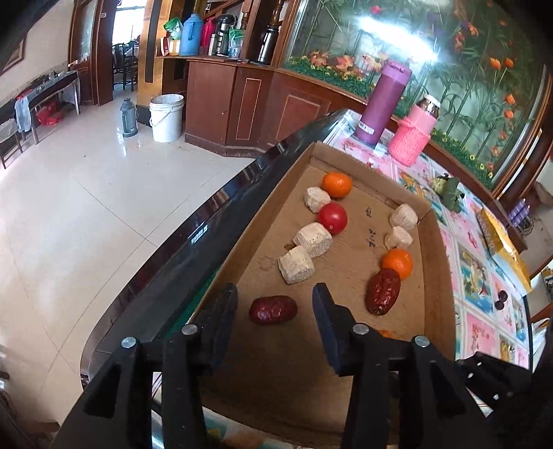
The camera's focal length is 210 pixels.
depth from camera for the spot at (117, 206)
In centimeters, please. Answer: about 102.7cm
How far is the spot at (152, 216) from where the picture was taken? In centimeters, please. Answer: about 105.3cm
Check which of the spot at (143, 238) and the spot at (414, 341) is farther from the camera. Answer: the spot at (143, 238)
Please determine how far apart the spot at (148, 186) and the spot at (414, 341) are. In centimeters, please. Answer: about 146.3cm
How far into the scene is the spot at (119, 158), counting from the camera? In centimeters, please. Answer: about 128.9cm
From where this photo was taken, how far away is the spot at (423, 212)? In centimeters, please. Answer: about 26.1cm
